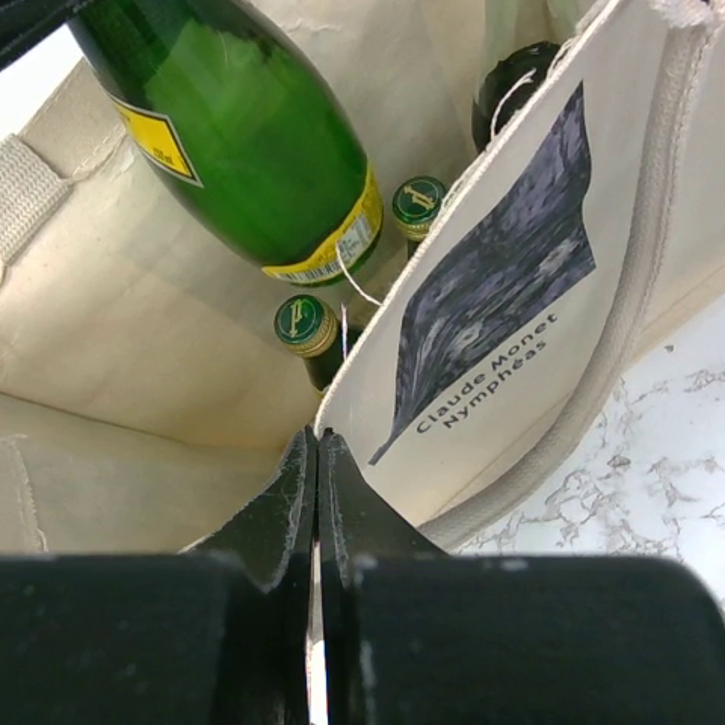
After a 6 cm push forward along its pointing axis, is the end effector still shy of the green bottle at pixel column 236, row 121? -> yep
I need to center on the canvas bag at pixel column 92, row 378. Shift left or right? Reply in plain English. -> In the photo, the canvas bag is found to the left of the gripper.
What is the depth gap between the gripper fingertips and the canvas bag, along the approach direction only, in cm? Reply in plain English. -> The approach depth from the fingertips to the canvas bag is about 9.6 cm.
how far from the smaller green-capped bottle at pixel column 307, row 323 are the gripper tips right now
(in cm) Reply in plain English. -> The separation between the fingertips and the smaller green-capped bottle at pixel column 307, row 323 measures 13.4 cm.
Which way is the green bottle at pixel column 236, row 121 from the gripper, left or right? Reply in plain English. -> To line up with the green bottle at pixel column 236, row 121, the gripper must shift left.
